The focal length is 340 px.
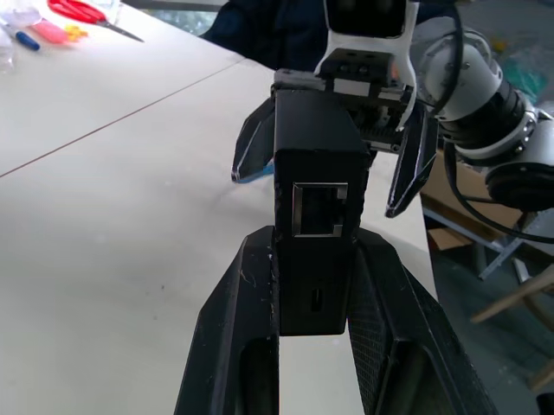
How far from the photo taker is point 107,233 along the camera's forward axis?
9.75 inches

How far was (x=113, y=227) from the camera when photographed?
0.254 meters

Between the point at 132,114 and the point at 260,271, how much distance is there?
36.0cm

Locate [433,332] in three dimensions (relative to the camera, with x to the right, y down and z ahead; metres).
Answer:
(0.028, 0.022, 0.061)

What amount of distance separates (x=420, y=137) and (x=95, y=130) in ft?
0.996

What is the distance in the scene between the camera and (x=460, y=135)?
0.274m

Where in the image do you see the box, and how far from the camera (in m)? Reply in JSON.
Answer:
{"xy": [316, 172], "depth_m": 0.077}

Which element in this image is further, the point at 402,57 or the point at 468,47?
the point at 468,47

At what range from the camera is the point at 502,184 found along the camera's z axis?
0.929 feet

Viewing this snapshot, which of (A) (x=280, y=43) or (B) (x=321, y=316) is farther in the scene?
(A) (x=280, y=43)

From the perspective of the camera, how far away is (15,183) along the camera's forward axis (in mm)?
253

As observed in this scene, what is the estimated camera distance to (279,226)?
83 mm

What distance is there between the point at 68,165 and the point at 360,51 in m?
0.249

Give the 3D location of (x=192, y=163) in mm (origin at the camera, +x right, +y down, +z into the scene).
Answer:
(-84, -46, 347)

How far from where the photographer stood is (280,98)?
4.15 inches

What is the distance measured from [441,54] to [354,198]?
20.5 centimetres

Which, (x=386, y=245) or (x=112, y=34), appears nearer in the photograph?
(x=386, y=245)

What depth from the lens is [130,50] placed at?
0.503 metres
